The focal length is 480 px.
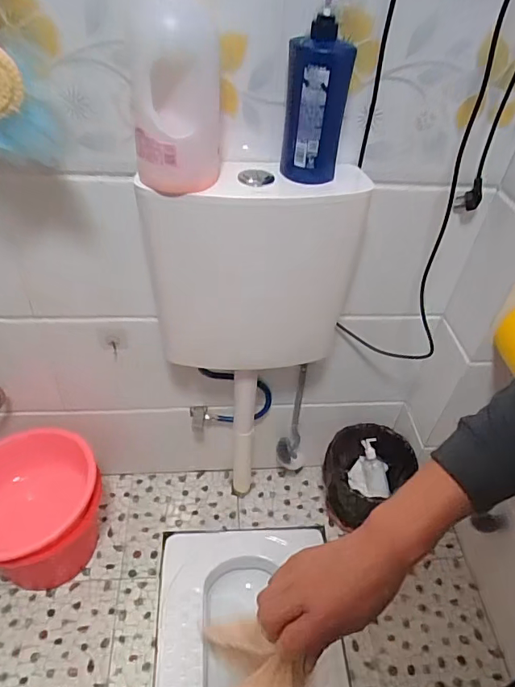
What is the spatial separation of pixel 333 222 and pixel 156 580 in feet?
3.140

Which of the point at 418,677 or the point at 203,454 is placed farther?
the point at 203,454

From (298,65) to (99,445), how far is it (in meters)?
1.017

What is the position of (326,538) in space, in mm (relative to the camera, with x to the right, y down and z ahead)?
(189, 537, 1311)

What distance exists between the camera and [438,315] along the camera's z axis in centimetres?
108.7

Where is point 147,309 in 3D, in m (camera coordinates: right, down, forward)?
(-0.227, -0.070, 0.999)

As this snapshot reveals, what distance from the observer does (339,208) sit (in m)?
0.761

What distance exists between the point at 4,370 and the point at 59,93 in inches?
24.26

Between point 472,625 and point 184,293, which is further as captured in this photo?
point 472,625

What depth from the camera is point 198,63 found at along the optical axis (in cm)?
67.2

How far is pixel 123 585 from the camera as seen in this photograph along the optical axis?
1.163 meters

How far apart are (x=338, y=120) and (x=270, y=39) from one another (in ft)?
0.629

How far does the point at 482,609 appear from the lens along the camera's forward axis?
3.810 feet

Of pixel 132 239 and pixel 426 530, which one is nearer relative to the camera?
pixel 426 530

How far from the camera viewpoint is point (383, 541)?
42.4 centimetres

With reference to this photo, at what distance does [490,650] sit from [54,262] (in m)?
1.285

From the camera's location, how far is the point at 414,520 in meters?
0.428

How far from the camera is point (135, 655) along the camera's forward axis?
1.062m

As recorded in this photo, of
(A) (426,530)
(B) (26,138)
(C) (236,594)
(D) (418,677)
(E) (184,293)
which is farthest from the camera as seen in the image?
(C) (236,594)

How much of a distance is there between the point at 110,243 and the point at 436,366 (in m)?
0.793

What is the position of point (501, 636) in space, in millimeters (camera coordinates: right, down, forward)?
(580, 697, 1124)

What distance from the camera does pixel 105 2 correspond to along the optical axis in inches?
24.25

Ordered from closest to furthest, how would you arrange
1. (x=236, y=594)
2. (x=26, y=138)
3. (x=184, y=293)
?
1. (x=26, y=138)
2. (x=184, y=293)
3. (x=236, y=594)
